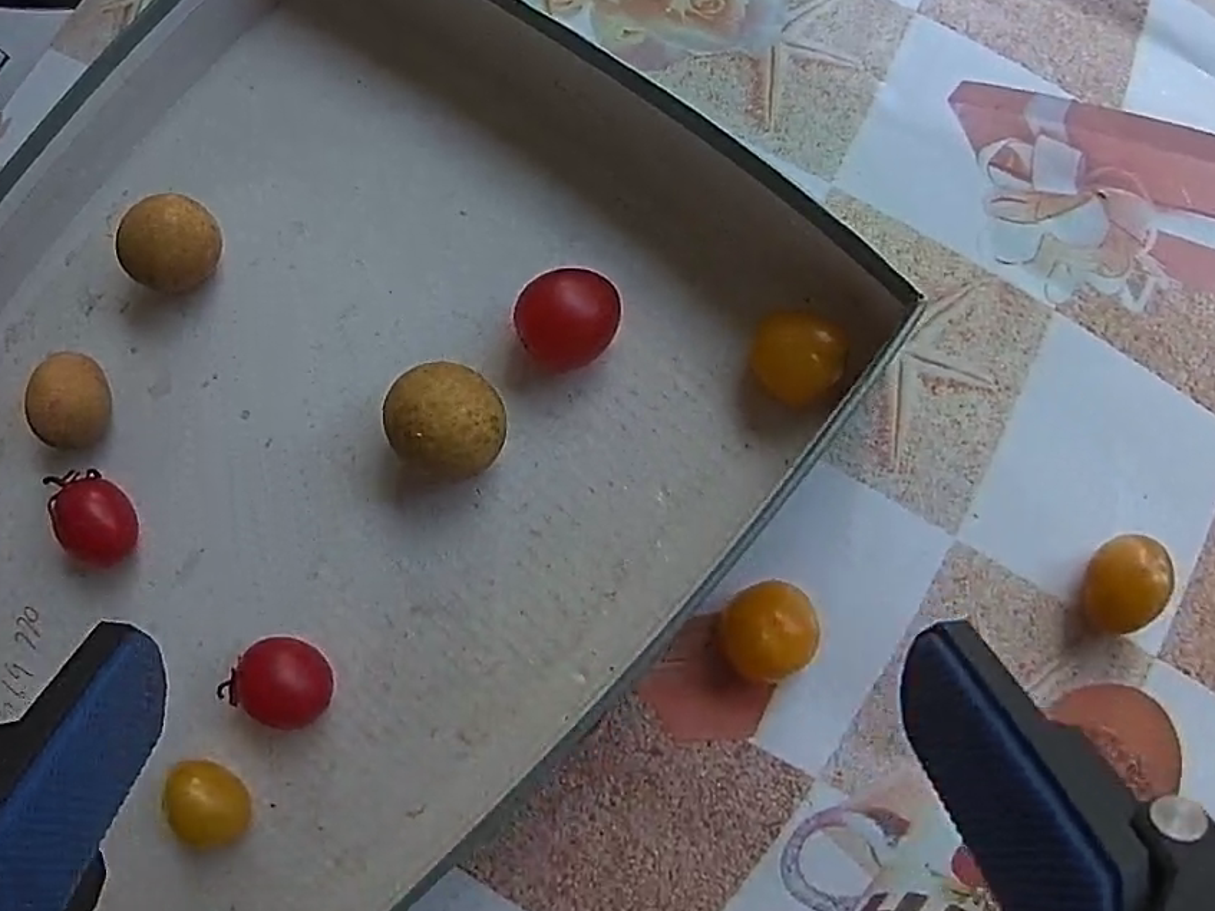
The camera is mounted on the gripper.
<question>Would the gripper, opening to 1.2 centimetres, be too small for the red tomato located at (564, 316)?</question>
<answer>yep</answer>
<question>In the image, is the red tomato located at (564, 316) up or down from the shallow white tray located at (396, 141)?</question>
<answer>down</answer>
